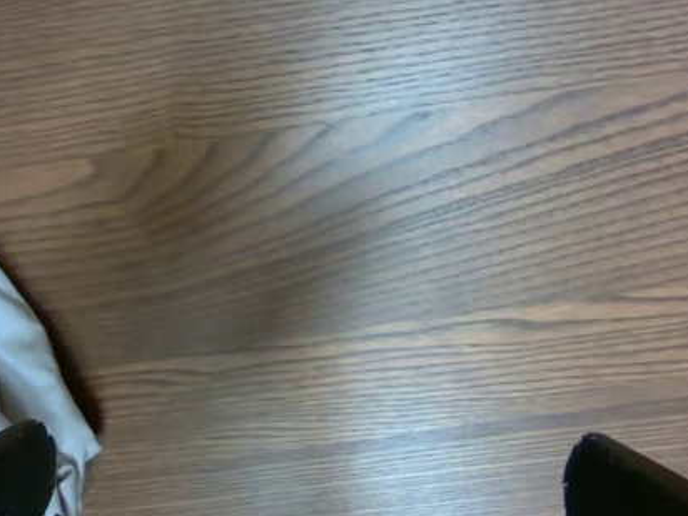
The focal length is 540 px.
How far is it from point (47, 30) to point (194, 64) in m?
0.079

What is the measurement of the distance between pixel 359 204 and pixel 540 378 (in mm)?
154

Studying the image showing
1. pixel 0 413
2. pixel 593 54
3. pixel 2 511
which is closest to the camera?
pixel 2 511

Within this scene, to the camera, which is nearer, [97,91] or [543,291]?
[97,91]

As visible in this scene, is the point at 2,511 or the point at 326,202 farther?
the point at 326,202

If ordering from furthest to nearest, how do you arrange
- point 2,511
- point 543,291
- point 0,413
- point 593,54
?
point 543,291
point 593,54
point 0,413
point 2,511

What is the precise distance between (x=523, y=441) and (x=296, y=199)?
0.207 m

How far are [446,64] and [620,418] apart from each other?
0.241m

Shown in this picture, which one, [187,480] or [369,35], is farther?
[187,480]

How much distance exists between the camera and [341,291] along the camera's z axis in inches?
12.47

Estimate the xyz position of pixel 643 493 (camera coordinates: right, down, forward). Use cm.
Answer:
(4.1, 3.2, 7.6)

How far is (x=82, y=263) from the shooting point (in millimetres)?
304

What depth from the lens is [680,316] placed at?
1.093 ft

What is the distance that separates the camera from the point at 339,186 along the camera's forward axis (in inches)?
11.97

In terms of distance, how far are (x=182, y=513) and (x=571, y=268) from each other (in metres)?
0.285

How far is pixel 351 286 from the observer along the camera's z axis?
0.317 meters

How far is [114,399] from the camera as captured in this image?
1.059ft

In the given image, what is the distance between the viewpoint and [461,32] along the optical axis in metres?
0.291

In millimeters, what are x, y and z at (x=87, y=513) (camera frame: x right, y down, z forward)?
(-165, 165, 338)

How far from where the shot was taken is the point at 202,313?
315 millimetres

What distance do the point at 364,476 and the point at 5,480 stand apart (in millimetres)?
292

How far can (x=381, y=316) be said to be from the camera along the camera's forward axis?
0.322m

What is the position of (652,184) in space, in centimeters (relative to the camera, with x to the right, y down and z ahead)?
(17.4, -4.2, 31.5)
